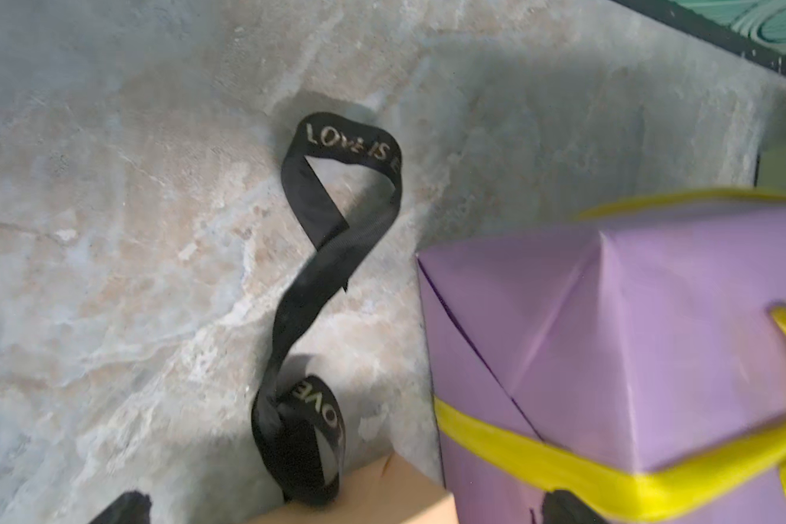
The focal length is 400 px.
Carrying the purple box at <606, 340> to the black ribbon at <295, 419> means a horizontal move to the left in the frame.
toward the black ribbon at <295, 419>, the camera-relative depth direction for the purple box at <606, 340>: farther
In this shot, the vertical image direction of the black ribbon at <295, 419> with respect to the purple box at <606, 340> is down.
